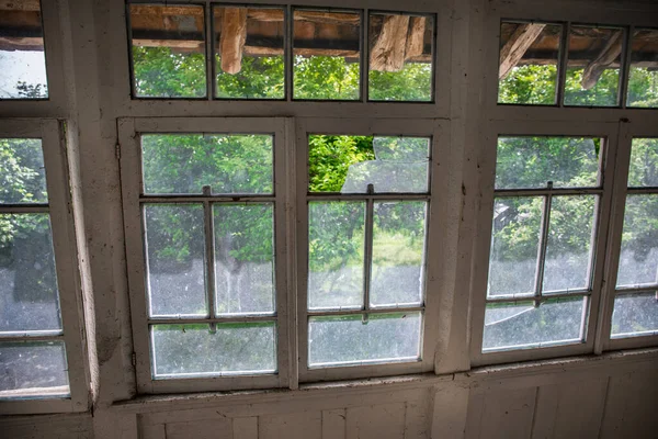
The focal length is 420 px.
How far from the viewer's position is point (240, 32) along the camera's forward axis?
153cm

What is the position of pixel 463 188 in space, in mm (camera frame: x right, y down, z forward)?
(539, -125, 1696)

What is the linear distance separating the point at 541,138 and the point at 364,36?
0.85 meters

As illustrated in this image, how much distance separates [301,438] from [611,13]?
2167 millimetres

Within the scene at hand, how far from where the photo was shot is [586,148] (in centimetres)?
182

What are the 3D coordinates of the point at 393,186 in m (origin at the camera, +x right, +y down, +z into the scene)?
(0.25, -0.13, 1.68)

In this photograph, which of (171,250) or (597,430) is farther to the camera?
(597,430)

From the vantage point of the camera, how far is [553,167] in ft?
5.88

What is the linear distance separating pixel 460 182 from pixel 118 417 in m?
1.62

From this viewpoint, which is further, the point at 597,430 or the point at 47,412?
the point at 597,430

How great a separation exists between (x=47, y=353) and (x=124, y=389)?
12.2 inches

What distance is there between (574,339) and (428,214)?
3.17ft

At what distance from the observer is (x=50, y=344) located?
158 centimetres

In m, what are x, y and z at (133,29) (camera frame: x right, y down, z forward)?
(-0.69, -0.67, 1.48)

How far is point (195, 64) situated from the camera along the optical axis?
1.52m

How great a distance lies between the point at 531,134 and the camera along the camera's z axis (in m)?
1.74

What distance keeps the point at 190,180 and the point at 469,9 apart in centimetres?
123

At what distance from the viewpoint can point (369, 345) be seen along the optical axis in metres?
1.79

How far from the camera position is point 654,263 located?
1.99 metres

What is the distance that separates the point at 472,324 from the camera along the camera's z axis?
1.81m

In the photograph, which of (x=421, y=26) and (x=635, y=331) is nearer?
(x=421, y=26)
